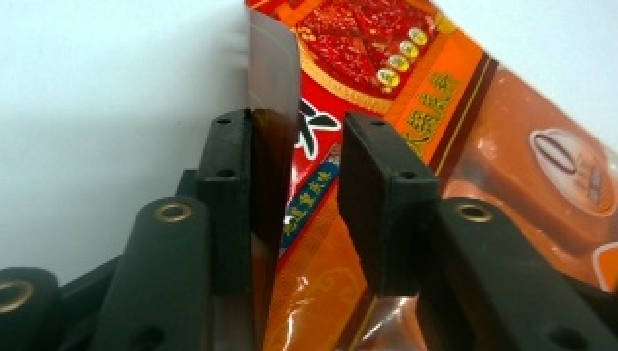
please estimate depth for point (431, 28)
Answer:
17.9 centimeters
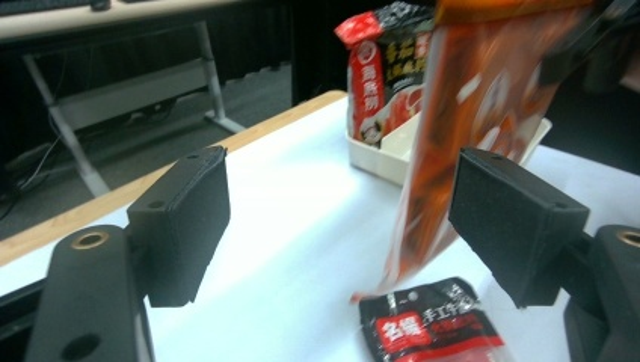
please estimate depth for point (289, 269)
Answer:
35.0 centimeters
